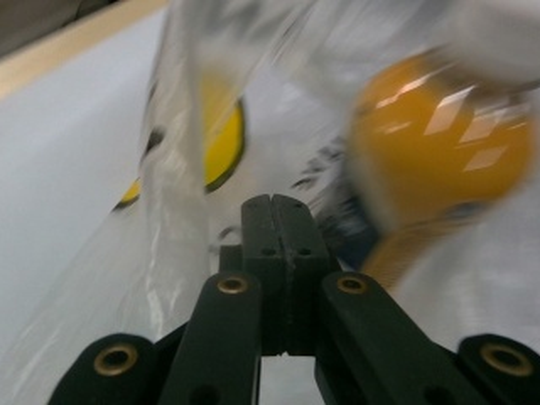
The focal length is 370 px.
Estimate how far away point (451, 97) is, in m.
0.10
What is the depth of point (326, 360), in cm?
7.0
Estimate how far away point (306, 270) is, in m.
0.08
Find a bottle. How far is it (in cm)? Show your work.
Position in the image: (442, 147)
Edge pixels: (408, 59), (518, 184)
Size in pixels = √((518 − 408)² + (184 − 59)²) = 167 px
Actual size ≈ 5.0 cm
Distance from the camera = focal length × actual size ÷ size in pixels = 370 × 5.0 ÷ 167 = 11.1 cm
